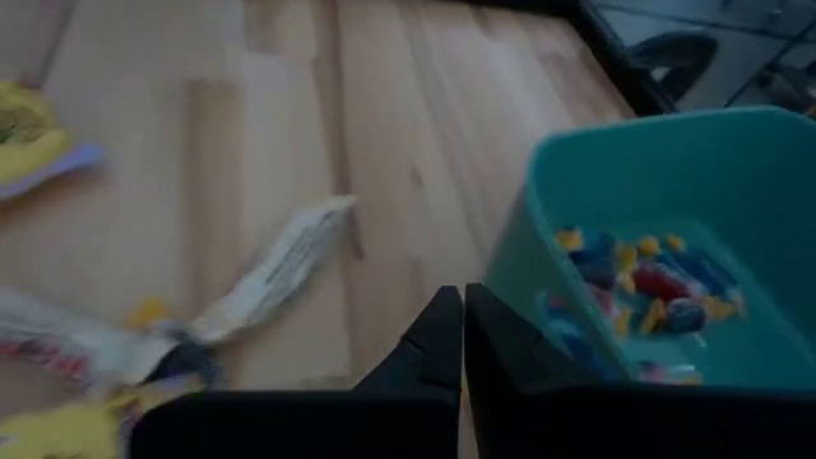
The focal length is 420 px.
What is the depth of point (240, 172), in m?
0.204
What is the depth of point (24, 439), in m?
0.116
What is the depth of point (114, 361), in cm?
12.8
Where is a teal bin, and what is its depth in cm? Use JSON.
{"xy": [701, 176], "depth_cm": 23.9}
